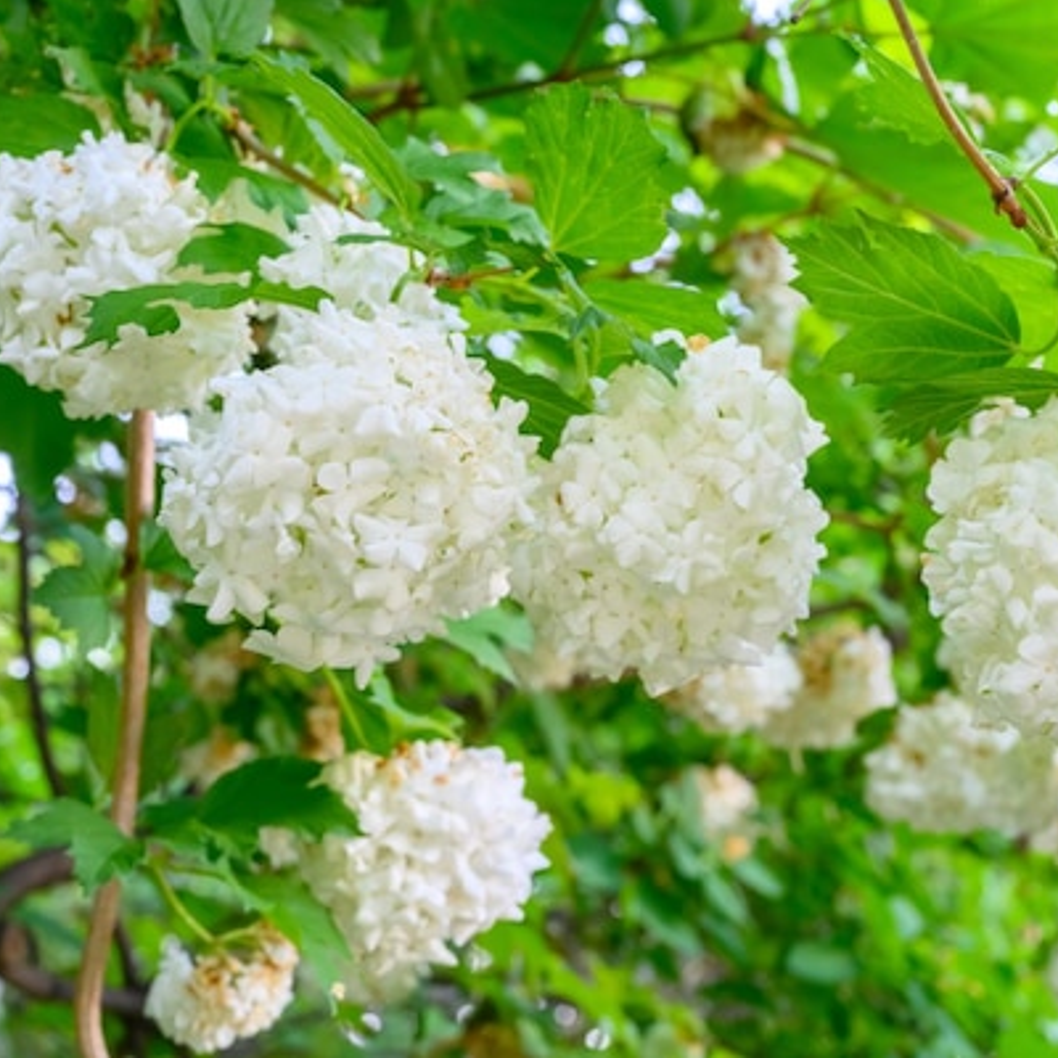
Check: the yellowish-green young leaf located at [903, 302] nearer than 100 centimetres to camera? yes
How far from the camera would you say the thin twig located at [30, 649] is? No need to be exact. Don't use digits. seventy-nine centimetres
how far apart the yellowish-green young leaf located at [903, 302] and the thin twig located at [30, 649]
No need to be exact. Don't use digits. thirty-nine centimetres
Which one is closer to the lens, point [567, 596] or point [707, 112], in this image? point [567, 596]
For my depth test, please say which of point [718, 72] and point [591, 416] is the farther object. point [718, 72]
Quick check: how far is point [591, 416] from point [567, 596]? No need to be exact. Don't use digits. three centimetres
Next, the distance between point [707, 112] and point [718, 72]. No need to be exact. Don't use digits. two centimetres
